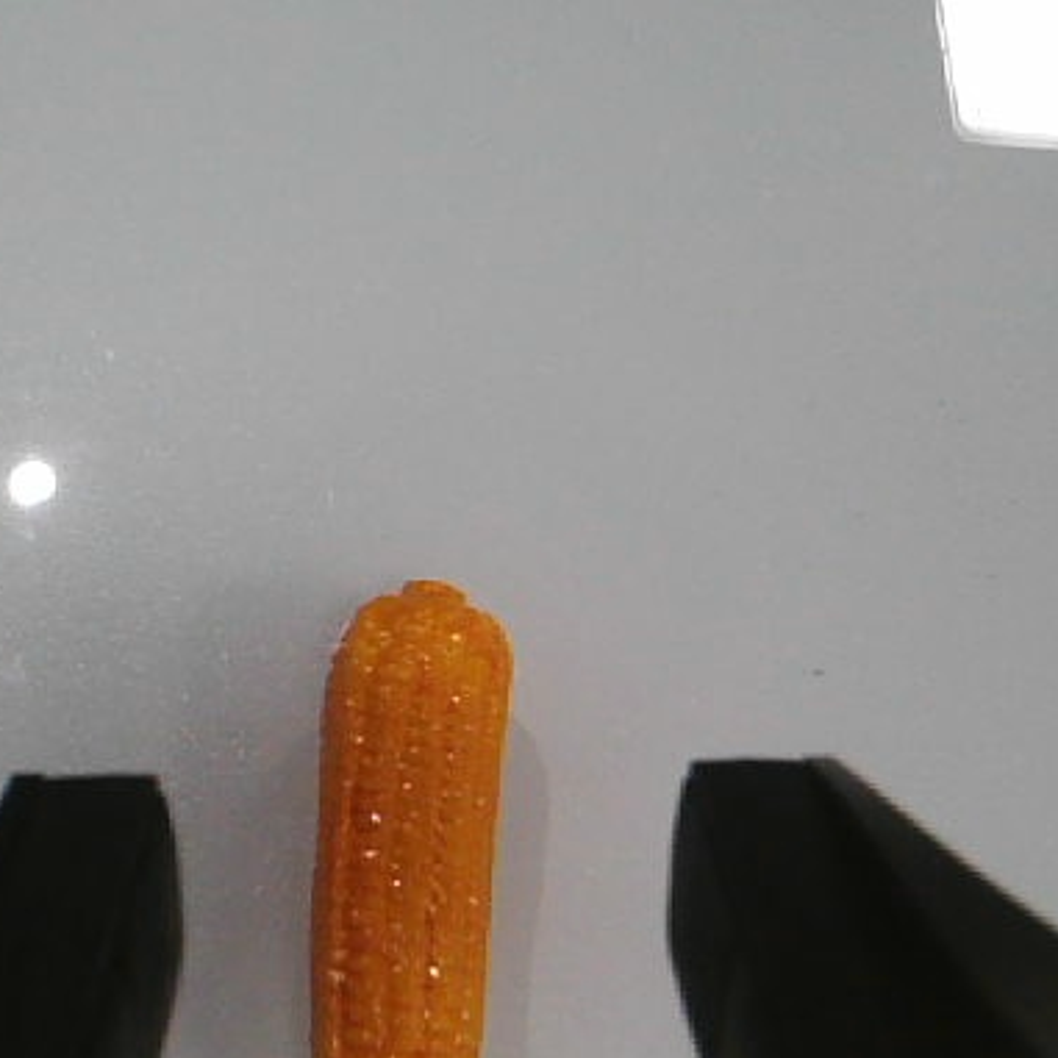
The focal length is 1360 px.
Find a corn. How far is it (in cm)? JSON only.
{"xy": [423, 662], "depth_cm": 32.5}
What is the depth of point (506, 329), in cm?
42.2
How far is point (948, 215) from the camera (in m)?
0.451
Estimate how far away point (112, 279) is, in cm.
42.5
